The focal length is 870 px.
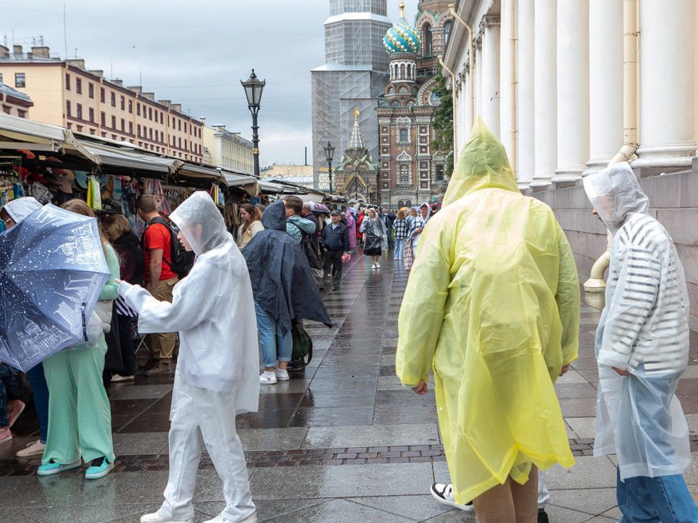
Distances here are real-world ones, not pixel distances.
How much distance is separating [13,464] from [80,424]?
0.65m

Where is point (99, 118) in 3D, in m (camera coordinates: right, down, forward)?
(-22.09, -12.68, 78.51)

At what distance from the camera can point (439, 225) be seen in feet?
11.7

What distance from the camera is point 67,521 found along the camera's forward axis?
183 inches

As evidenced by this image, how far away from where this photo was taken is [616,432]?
3.80 metres

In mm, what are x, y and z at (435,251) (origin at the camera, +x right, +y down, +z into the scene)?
(353, -41, 3529)

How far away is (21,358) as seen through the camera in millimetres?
5468

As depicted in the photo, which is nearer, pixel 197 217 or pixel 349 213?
pixel 197 217

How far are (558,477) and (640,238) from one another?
1848 millimetres

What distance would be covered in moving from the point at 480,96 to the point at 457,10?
321 inches

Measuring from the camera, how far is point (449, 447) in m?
3.55

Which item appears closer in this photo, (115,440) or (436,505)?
(436,505)

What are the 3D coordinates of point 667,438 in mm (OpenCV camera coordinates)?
(1351, 751, 3648)

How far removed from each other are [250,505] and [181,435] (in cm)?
51

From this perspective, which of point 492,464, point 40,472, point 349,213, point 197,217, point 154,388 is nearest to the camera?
point 492,464

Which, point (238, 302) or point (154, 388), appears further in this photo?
point (154, 388)

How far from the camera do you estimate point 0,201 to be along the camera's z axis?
8375mm

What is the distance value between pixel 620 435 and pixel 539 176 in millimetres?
19926

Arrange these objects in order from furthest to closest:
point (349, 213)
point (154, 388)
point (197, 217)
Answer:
point (349, 213) → point (154, 388) → point (197, 217)

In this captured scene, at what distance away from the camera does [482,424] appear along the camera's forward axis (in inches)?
134

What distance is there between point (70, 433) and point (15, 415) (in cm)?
137

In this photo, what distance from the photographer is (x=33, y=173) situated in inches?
368

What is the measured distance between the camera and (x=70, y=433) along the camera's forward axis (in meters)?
5.61
